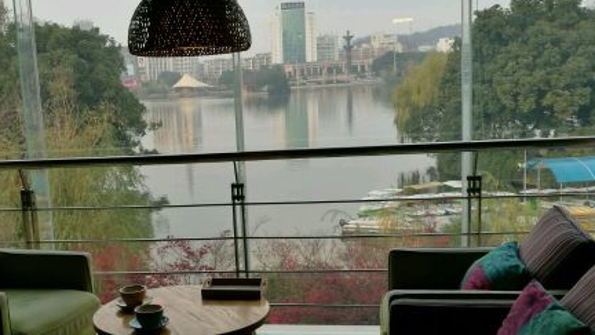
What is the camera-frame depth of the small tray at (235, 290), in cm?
336.4
